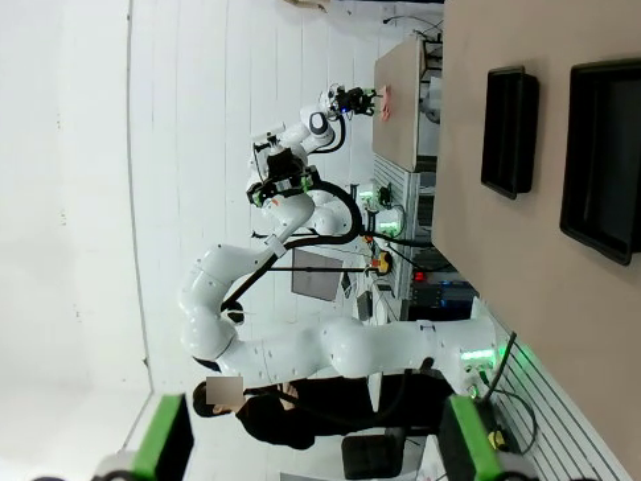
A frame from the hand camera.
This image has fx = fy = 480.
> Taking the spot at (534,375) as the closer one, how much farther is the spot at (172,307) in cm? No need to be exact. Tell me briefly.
by 283 cm
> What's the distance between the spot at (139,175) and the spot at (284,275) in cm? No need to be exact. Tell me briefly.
Straight line: 136 cm.
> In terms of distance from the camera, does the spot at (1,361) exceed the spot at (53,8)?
yes
